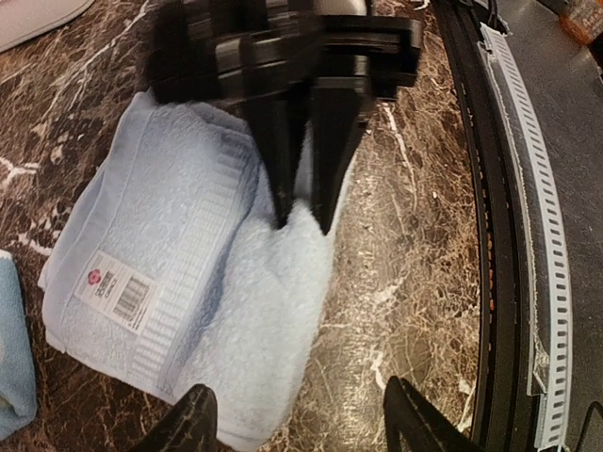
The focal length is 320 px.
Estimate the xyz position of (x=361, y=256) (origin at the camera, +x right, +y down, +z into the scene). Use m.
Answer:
(0.044, 0.019, 0.206)

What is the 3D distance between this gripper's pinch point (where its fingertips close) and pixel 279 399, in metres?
0.03

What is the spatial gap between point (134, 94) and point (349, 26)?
0.18 metres

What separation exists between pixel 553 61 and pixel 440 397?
568mm

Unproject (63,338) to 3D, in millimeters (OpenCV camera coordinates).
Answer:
(-126, 61, 139)

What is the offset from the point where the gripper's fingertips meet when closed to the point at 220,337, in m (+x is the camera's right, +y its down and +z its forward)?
(-0.033, -0.008, 0.035)

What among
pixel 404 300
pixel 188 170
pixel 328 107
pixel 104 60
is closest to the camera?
pixel 328 107

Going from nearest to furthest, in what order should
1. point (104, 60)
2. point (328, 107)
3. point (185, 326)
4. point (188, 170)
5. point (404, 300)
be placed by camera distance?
point (328, 107), point (185, 326), point (188, 170), point (404, 300), point (104, 60)

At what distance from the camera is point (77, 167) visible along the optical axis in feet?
0.63

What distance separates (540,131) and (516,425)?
312mm

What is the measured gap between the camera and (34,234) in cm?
17.1

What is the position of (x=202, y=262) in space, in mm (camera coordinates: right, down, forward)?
(-49, 19, 169)

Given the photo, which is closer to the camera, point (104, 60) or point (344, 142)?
point (344, 142)

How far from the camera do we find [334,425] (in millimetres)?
168

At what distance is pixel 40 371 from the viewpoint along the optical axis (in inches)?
5.70

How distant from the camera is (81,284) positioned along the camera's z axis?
15.2cm

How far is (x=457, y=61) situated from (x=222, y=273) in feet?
1.11

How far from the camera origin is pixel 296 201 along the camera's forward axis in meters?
0.16

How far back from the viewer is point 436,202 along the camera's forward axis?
0.23m

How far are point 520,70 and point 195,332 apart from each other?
1.580 feet

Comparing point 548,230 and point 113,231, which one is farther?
point 548,230

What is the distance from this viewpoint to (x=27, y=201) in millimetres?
176

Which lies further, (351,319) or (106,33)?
(106,33)

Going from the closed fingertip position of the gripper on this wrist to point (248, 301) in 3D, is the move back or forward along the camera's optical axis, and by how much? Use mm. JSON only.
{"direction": "forward", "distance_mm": 42}

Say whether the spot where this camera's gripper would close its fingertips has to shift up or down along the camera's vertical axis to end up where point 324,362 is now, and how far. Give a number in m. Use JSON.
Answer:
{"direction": "down", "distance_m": 0.026}

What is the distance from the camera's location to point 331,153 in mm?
136

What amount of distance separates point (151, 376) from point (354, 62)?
175mm
